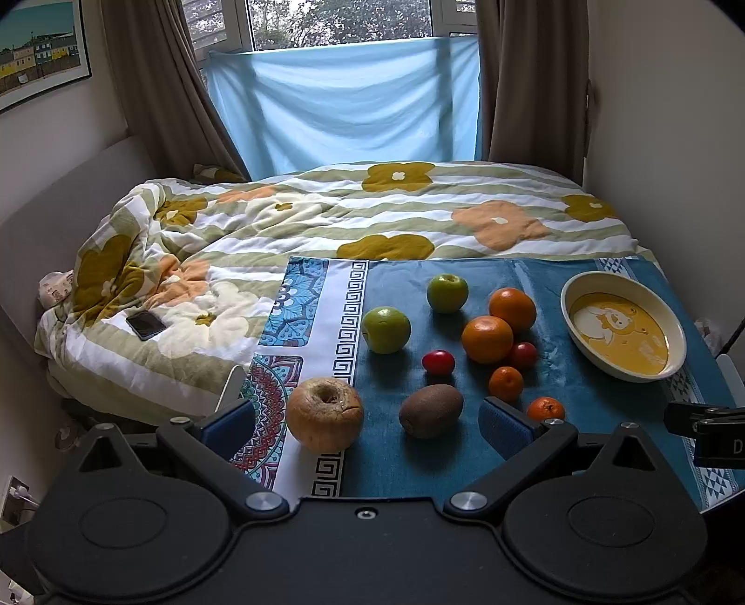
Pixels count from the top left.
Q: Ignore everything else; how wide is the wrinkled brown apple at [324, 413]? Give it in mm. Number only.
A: 68
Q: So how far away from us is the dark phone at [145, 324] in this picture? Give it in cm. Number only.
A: 77.8
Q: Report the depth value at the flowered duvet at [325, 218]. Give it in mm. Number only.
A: 1074
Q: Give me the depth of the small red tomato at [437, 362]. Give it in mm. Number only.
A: 362
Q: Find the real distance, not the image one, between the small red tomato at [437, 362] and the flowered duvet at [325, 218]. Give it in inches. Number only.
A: 32.7
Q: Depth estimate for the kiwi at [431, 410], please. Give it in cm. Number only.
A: 30.6
